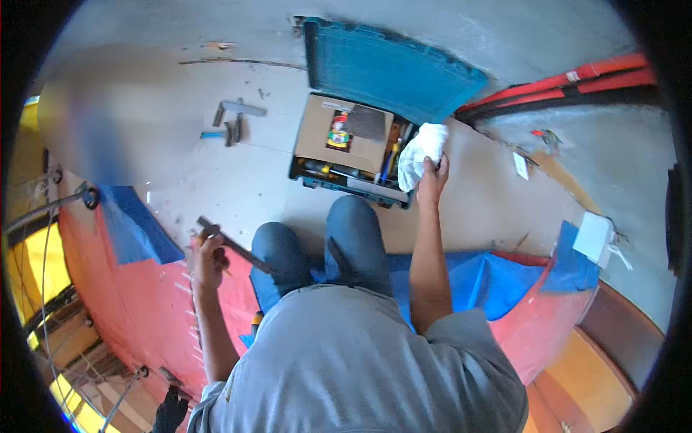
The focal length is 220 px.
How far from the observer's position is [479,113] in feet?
1.991

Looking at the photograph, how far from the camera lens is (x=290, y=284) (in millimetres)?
550

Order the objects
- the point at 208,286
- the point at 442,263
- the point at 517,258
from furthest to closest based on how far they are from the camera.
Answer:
the point at 517,258, the point at 442,263, the point at 208,286

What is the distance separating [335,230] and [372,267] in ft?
0.507

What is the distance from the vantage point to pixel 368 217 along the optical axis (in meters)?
0.666

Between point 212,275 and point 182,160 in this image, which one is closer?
point 212,275

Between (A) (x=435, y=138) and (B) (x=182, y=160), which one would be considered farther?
(B) (x=182, y=160)

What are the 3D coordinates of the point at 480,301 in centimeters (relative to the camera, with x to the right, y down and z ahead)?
(64.1, 38.7, 85.5)

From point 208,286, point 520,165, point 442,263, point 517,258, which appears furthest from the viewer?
point 517,258

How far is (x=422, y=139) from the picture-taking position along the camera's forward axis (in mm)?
542

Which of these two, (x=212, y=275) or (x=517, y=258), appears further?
(x=517, y=258)

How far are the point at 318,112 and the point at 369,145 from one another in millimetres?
190

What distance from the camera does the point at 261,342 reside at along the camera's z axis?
26.9cm

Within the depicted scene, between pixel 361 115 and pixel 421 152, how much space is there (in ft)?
0.723

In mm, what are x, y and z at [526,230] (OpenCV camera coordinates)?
(870, 52, 800)

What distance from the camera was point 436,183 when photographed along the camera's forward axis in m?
0.498

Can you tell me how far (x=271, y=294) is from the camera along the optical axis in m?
0.535

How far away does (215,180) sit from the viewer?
74.7 cm

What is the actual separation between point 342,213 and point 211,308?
0.449 m

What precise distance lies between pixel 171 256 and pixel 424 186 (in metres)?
1.093

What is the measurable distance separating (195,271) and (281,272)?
0.809 feet

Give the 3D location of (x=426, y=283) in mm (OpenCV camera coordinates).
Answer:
(163, 127, 412)

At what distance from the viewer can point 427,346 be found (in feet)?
0.746
